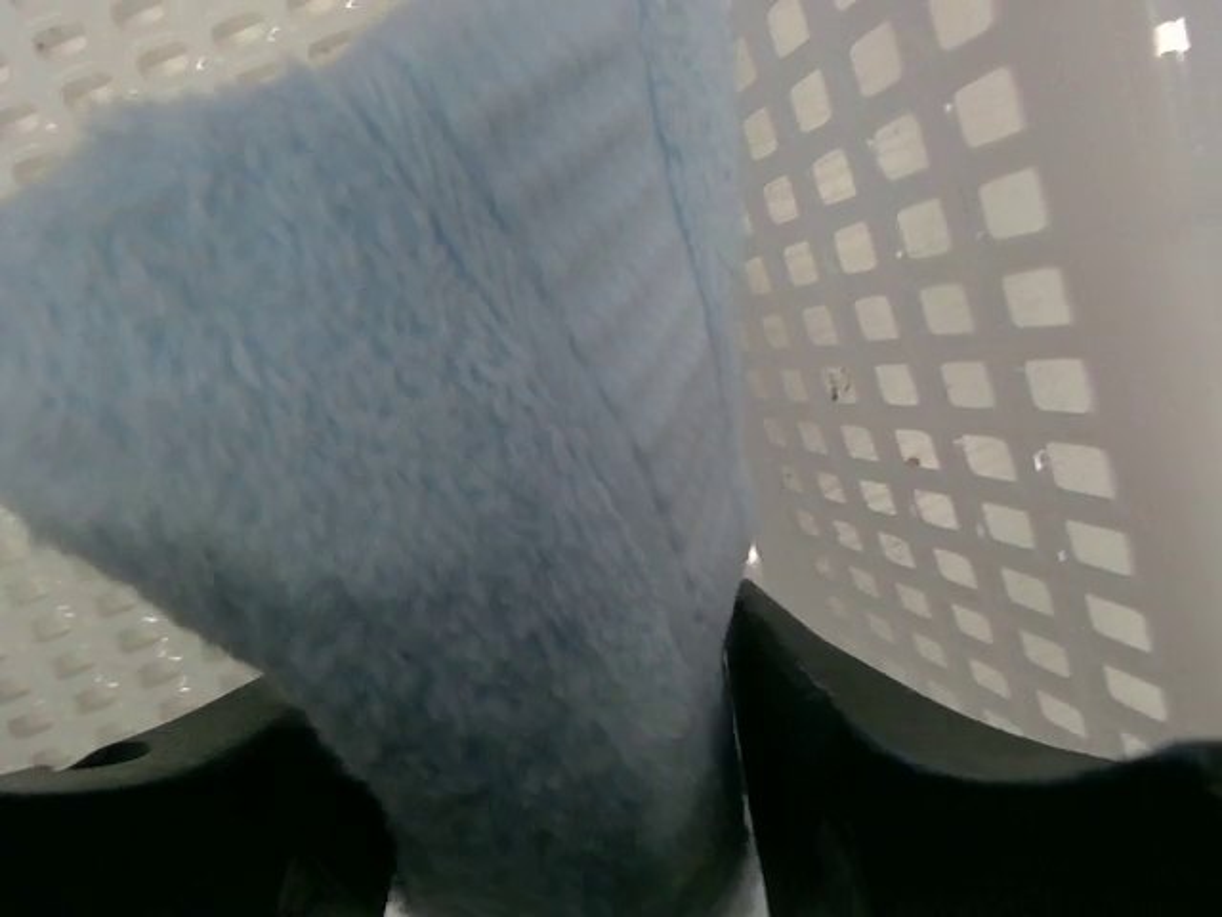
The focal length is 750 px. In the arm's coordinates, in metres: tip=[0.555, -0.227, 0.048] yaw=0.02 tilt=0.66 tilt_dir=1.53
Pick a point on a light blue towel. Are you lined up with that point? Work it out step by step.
Light blue towel: pixel (367, 363)
Where the gripper would land if lowered straight down: (582, 587)
Offset right in the image ≈ -0.025 m
Offset up in the image ≈ 0.047 m
Image right, in the arm's axes = (cos(yaw), sin(yaw)) = (cos(0.02), sin(0.02)) = (1.000, 0.020)
Image up, in the arm's axes = (-sin(yaw), cos(yaw)) = (-0.020, 1.000)
Move = offset right × image right + offset up × image up = -0.025 × (1.000, 0.020) + 0.047 × (-0.020, 1.000) = (-0.026, 0.046) m
New position = tip + move = (0.555, -0.227) + (-0.026, 0.046) = (0.529, -0.181) m
Length of the move = √((-0.026)² + 0.046²) = 0.053 m
Lined up (within 0.02 m)? 0.053 ≥ 0.02, so no
